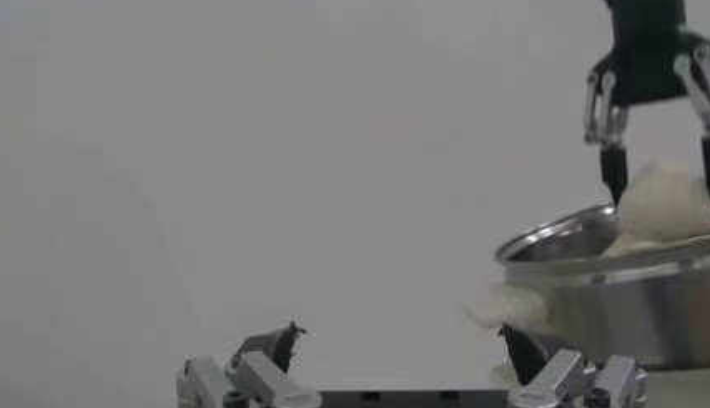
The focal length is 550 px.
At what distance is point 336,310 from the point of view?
27.71 inches

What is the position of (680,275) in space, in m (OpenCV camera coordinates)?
(0.177, 0.039, 0.289)

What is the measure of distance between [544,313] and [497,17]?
50.6 centimetres

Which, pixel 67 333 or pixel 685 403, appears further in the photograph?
pixel 67 333

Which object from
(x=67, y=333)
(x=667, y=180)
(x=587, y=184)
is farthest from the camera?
(x=587, y=184)

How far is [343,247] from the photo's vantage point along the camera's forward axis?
2.312 ft

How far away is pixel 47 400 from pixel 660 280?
0.68 m

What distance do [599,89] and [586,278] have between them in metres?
0.16

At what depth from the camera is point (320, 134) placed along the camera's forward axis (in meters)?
0.70

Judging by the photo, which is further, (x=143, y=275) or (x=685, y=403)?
(x=143, y=275)

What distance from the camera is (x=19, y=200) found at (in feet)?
2.13

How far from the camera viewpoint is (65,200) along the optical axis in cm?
65.7

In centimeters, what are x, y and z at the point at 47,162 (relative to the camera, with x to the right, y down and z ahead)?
(-36.2, -4.9, 65.3)

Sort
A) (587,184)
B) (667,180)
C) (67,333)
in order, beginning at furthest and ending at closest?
(587,184) → (67,333) → (667,180)

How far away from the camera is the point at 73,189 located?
2.159 ft

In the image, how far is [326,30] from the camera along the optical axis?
2.295 ft

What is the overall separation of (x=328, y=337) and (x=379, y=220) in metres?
0.16

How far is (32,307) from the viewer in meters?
0.65

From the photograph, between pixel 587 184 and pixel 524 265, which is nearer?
pixel 524 265

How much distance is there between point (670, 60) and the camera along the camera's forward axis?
1.186 feet

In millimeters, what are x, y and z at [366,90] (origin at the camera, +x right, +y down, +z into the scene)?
(16, -145, 708)

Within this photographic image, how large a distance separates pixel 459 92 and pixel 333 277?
0.967 feet

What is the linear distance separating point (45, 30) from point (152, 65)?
12.4 cm
